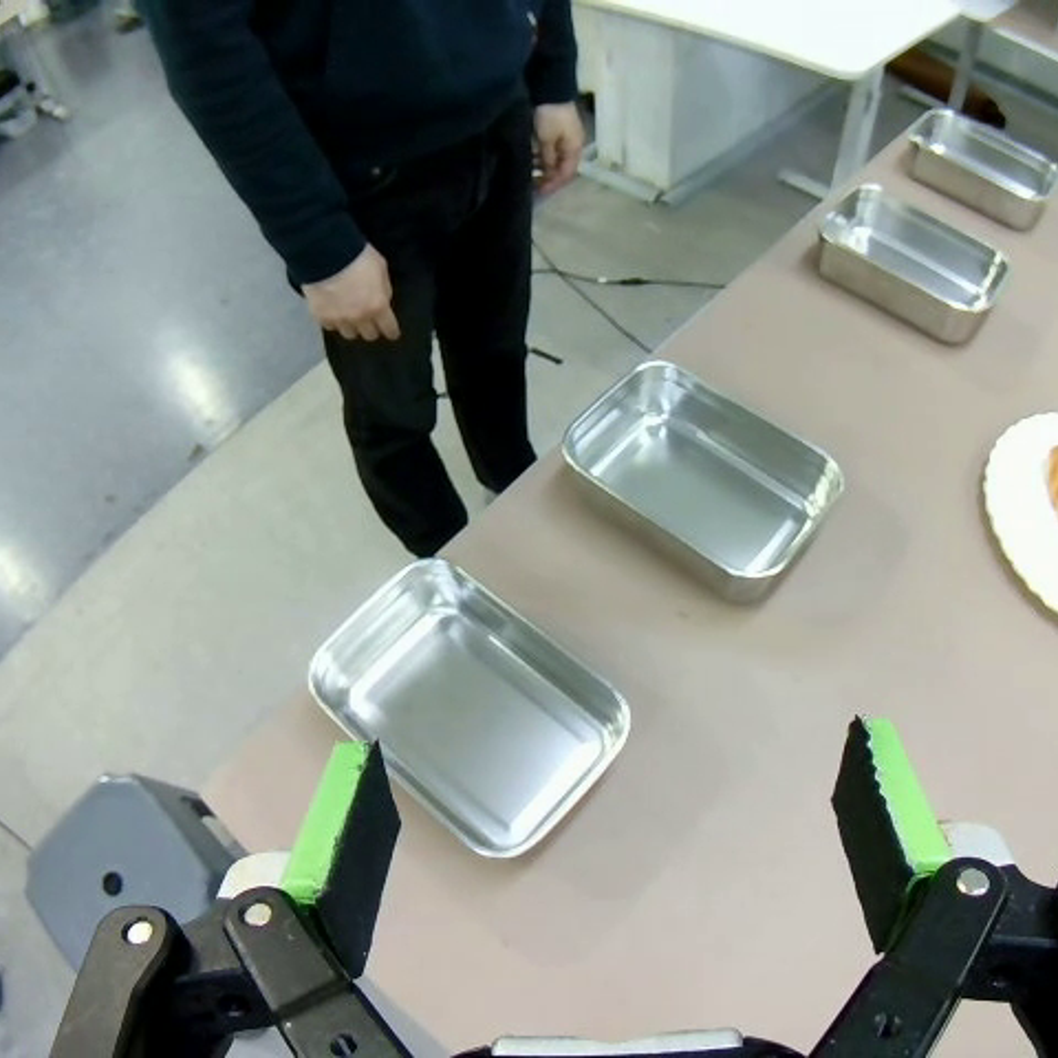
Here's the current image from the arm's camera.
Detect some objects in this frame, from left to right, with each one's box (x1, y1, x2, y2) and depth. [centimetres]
gray plastic stool: [26, 776, 242, 970]; 90.5 cm
silver metal tray: [309, 560, 630, 857]; 52.3 cm
silver metal tray: [564, 361, 844, 602]; 60.5 cm
silver metal tray: [820, 185, 1010, 344]; 73.4 cm

